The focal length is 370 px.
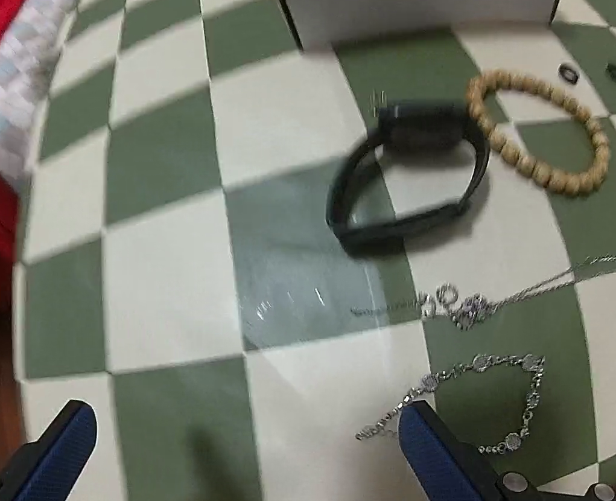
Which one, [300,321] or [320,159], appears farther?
[320,159]

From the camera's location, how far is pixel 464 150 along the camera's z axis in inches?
6.14

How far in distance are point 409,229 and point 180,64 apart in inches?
7.07

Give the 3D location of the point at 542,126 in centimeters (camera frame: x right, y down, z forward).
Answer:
(12.0, -6.5, 15.2)

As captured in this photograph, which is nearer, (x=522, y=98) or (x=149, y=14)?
(x=522, y=98)

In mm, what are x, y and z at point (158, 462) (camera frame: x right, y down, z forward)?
(-65, 96, 138)

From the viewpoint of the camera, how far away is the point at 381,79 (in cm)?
17.6

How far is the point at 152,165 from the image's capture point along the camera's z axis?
0.188 m

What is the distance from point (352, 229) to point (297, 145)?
0.186 feet

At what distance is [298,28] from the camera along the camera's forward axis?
0.175m

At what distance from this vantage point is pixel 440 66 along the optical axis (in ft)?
0.565

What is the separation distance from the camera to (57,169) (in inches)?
8.19

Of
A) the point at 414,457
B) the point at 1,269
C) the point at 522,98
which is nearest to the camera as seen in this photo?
the point at 414,457

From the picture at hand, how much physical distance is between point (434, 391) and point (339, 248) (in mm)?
69

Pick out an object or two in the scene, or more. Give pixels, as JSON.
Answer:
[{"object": "black band", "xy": [409, 175]}, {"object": "wooden bead bracelet", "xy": [539, 133]}, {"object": "thin link bracelet", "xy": [484, 399]}, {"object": "ring pendant", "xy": [539, 287]}]

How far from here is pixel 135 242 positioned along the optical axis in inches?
6.88

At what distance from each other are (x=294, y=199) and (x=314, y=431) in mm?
99

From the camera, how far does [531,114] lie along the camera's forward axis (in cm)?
15.5
